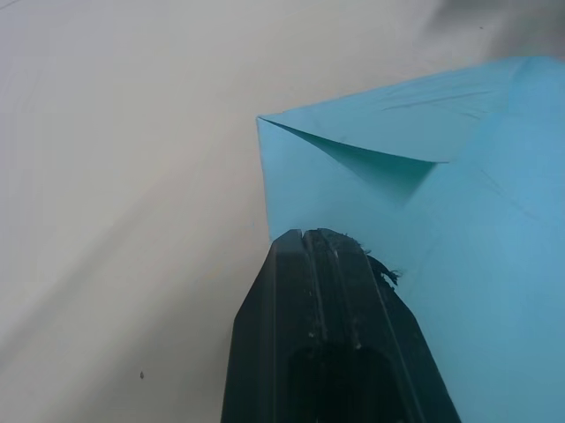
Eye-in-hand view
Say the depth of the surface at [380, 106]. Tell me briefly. Close to 12.4 centimeters.
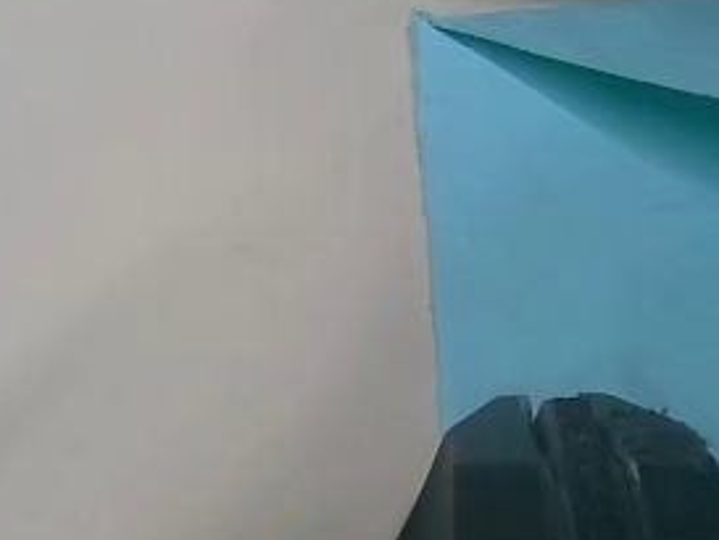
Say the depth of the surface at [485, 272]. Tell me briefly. Close to 10.5 centimeters.
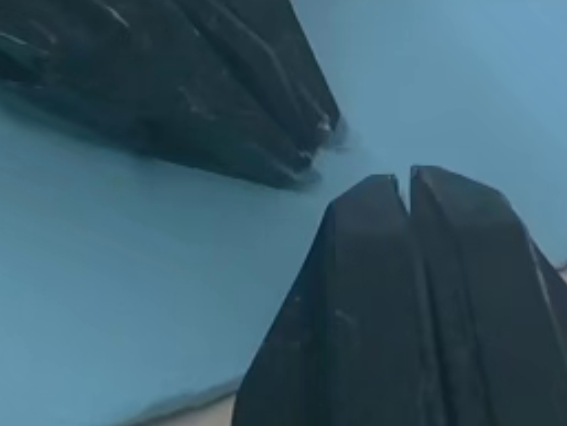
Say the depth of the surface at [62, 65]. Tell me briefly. Close to 8.7 centimeters.
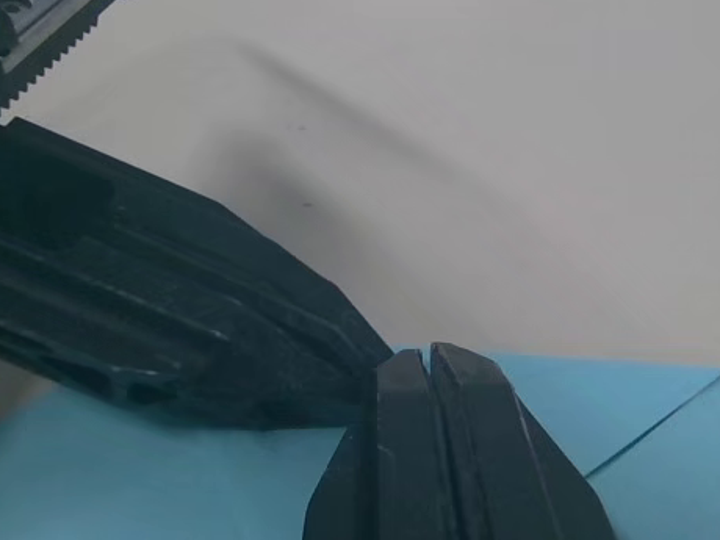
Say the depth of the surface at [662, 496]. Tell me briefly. Close to 8.6 centimeters.
